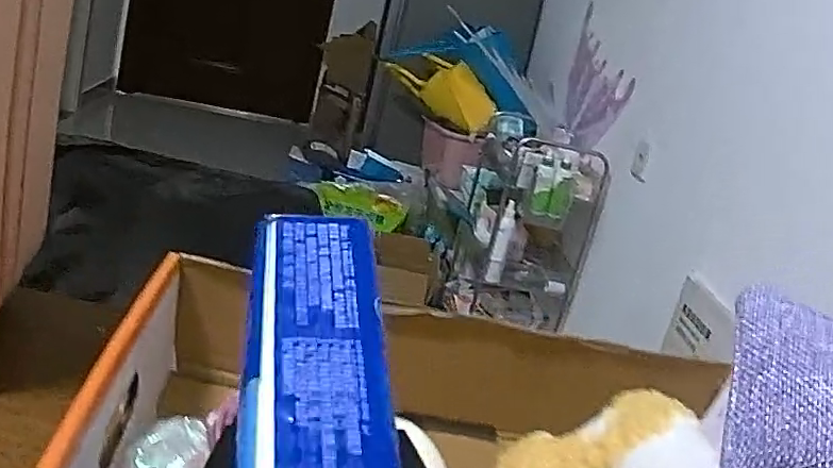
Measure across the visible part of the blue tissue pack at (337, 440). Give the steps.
Actual span ≈ 2.4 cm
Edges: (237, 437), (396, 443)
Span in the image = √((396 - 237)² + (443 - 437)²) = 159 px
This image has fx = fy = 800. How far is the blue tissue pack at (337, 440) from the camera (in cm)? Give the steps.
Distance = focal length × actual span / span in the image = 800 × 2.4 / 159 = 12.1 cm
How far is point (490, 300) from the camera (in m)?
2.05
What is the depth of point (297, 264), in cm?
14.8
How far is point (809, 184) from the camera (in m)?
1.06
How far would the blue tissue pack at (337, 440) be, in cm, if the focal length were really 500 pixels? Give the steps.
Distance = focal length × actual span / span in the image = 500 × 2.4 / 159 = 7.5 cm
